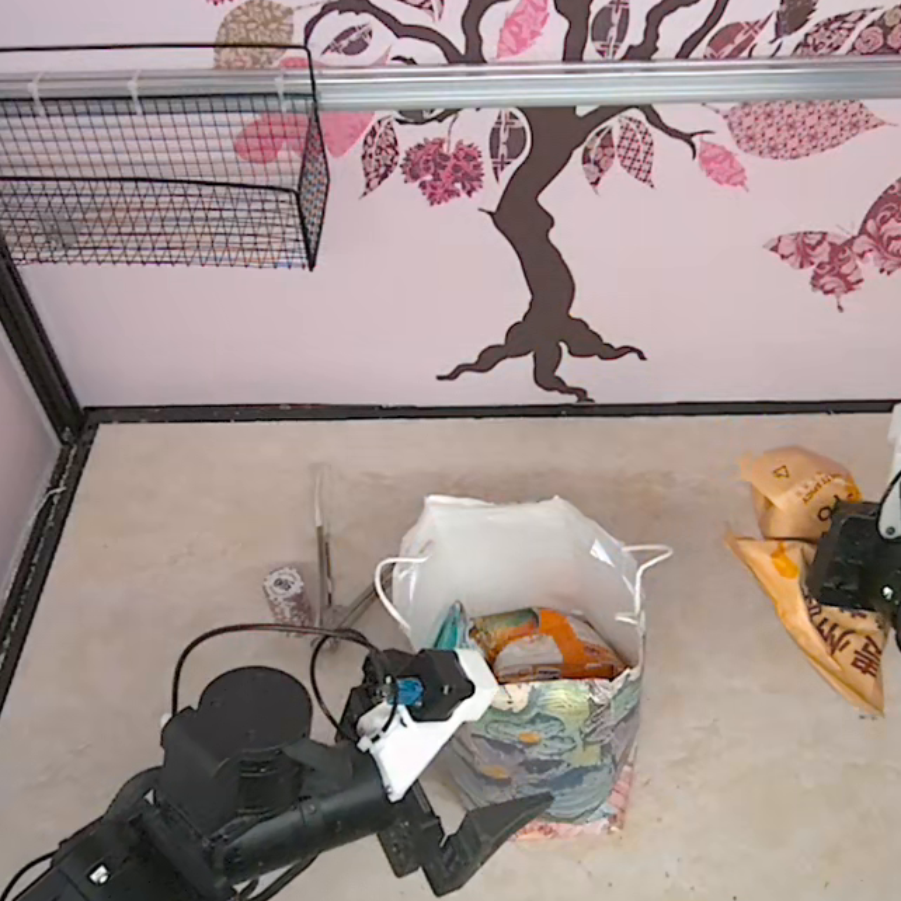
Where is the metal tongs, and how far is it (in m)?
(322, 542), 1.094 m
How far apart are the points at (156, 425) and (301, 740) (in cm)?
83.9
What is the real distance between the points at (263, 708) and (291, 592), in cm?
49.2
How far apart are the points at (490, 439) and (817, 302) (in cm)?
41.2
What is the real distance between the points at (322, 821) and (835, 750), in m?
0.570
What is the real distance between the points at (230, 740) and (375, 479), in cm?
68.7
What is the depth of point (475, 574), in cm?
90.5
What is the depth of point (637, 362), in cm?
123.5
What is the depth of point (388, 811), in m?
0.589
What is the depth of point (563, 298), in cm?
117.5
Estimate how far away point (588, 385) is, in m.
1.259
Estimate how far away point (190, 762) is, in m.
0.491
